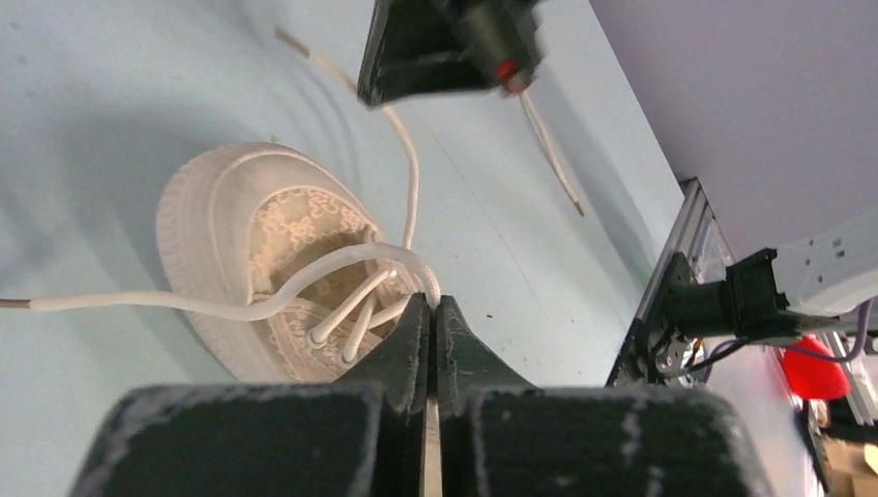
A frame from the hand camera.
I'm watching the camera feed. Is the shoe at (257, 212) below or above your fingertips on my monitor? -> above
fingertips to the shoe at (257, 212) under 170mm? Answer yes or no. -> yes
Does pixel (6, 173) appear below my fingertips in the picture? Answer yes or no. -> no
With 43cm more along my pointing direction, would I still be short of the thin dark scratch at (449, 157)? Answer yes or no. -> no
